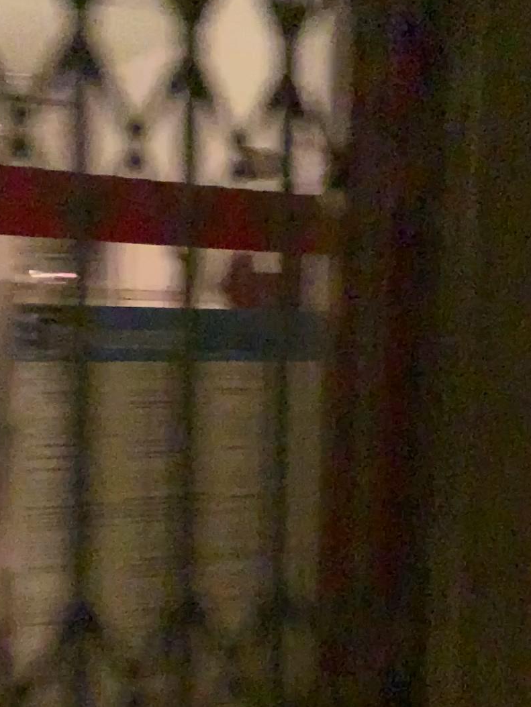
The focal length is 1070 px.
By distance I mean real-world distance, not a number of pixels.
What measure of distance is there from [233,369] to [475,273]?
13.6 inches

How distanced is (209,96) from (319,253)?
81cm

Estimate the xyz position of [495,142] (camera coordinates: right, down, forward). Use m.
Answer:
(0.30, -0.27, 1.42)

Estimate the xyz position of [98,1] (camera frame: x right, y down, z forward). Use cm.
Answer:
(-30, -63, 194)

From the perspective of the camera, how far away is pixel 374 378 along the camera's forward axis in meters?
1.47

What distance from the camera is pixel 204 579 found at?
140 centimetres

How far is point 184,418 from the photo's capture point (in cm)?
139

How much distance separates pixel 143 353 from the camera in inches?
51.5

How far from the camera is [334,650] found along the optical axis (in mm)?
1405

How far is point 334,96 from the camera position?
138cm

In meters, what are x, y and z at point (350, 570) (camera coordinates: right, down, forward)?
(0.11, 0.29, 1.45)

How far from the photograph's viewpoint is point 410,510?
4.86 ft

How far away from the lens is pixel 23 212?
117cm

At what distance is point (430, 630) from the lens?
146 cm

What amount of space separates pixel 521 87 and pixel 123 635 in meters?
0.85
